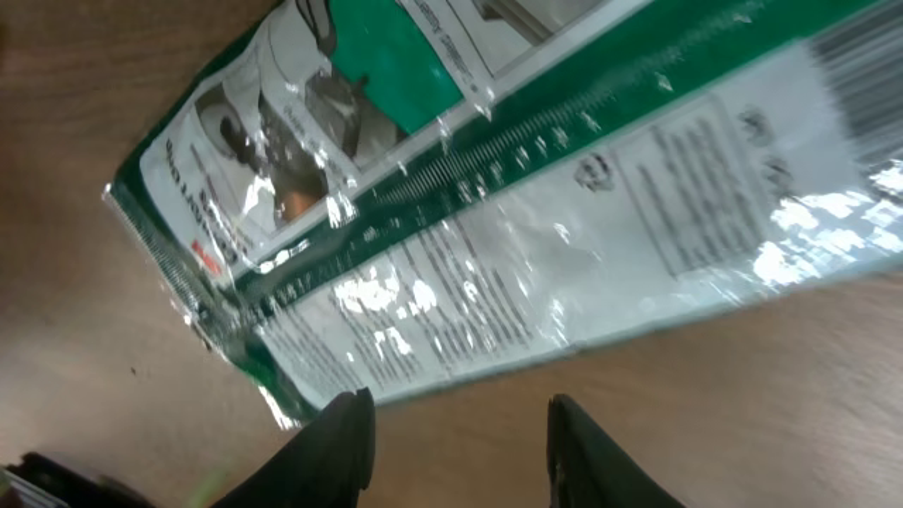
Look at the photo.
If the camera may only move in a straight line, which of the packet at pixel (x=449, y=189) or the barcode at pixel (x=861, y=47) is the longer trip to bump? Return JSON.
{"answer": "the packet"}
Compared with the spot now at the image centre, does the barcode slip out of the picture later or earlier when the camera turns right? Return JSON.
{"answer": "later"}
For which would a laser rangefinder at the camera measure a longer light flight time: the packet at pixel (x=449, y=189) or the barcode? Return JSON.
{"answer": "the packet"}
Suppose the barcode moved straight down the image without any sideways drift. Would it end up in the right half of the frame? Return JSON.
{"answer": "yes"}
